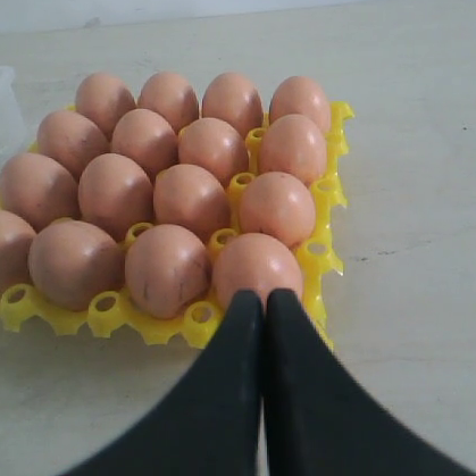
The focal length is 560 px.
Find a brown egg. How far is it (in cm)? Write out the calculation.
Pixel: (168, 268)
Endpoints: (131, 294), (203, 243)
Span in pixels = √((203 − 131)² + (294 − 243)²) = 88 px
Actual span ≈ 4.3 cm
Distance from the camera = focal length × actual span ÷ span in pixels = 560 × 4.3 ÷ 88 = 27.4 cm
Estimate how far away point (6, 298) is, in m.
0.287
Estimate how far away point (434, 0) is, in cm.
64.1
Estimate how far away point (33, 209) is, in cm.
32.7
